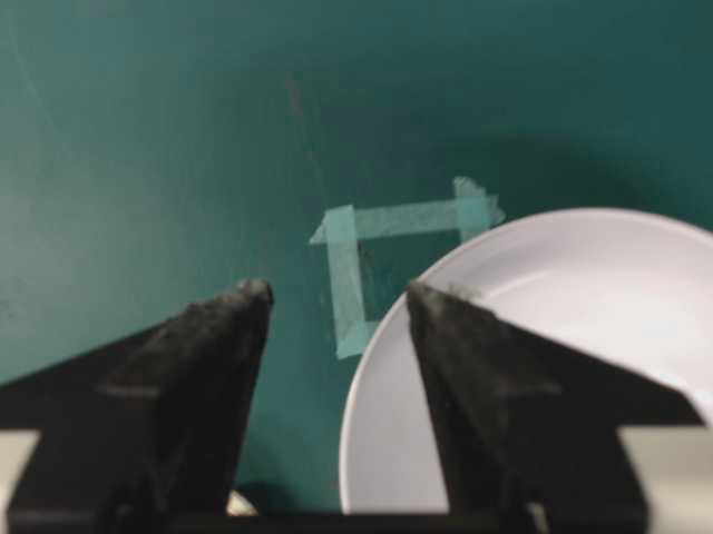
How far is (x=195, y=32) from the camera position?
0.295 metres

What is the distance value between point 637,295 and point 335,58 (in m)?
0.147

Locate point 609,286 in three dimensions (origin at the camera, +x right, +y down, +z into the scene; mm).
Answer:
(85, 3, 237)

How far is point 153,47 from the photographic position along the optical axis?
11.61 inches

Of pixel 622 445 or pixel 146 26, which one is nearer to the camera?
pixel 622 445

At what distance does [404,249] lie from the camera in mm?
277

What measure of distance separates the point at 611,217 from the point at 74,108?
0.210m

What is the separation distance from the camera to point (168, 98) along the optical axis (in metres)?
0.291

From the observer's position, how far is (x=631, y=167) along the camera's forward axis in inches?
10.97

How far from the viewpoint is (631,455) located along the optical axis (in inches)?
3.04

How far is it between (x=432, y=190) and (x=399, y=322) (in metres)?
0.080

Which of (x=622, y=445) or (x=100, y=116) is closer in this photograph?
(x=622, y=445)

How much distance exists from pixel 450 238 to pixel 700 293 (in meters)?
0.090

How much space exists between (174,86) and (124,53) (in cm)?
2.6

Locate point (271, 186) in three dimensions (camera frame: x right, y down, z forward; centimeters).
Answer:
(-3.2, -3.6, 28.3)

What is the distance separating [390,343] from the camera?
222mm

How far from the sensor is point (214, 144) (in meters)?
0.287

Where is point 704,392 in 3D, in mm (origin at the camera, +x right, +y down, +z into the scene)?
(121, 39, 248)

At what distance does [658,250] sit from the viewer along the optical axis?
0.221 metres

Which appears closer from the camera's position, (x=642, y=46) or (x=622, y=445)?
(x=622, y=445)

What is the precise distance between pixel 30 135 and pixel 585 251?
218 millimetres
